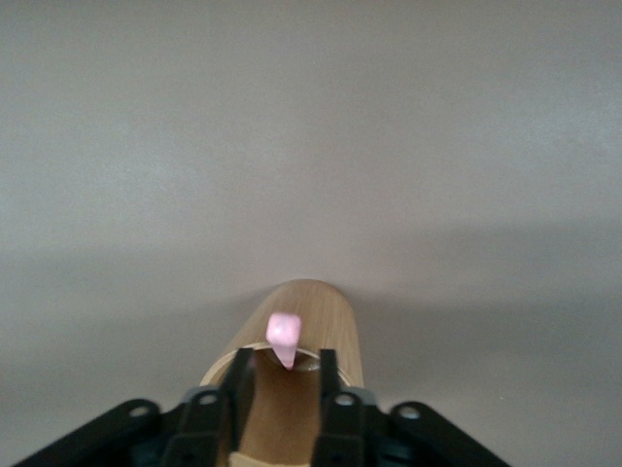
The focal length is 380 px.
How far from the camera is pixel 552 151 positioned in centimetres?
27.3

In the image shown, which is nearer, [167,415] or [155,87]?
[167,415]

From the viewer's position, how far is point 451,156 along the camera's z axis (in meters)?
0.279

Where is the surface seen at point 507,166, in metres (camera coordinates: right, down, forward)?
(0.144, -0.050, 0.276)

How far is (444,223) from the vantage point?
285 mm

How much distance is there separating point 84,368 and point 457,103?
0.376 meters

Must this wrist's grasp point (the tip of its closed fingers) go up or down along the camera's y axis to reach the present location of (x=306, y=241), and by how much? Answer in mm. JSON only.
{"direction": "up", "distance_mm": 54}

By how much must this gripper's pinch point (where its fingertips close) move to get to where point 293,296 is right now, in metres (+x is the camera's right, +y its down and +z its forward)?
(-0.002, -0.018, 0.091)

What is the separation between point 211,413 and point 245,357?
0.040 meters

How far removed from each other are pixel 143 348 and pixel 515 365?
30.5 centimetres

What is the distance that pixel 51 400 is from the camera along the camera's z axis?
33.2 centimetres

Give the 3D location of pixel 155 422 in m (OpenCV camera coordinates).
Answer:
(-0.047, 0.056, 0.111)

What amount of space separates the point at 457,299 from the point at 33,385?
1.222ft

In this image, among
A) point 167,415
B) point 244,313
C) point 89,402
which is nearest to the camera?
point 167,415

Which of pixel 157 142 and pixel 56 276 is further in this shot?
pixel 56 276

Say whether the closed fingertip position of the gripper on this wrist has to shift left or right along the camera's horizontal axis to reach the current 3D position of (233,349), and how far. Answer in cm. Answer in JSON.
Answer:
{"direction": "left", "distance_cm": 2.8}

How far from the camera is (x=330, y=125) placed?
28.3 cm

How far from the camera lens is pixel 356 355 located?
0.215 meters

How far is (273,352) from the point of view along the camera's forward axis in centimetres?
29.3

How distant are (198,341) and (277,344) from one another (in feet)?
0.533

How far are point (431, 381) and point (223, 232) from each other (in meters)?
0.206

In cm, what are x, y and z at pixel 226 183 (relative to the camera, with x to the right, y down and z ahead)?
(-6.8, -4.0, 29.5)

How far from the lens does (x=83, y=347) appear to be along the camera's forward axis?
323 mm

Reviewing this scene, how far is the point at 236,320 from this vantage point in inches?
12.13

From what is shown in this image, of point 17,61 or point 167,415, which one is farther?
point 17,61

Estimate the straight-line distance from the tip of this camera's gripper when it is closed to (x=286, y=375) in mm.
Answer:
131

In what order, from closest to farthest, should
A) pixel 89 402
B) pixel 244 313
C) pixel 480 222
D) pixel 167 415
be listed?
pixel 167 415 < pixel 480 222 < pixel 244 313 < pixel 89 402
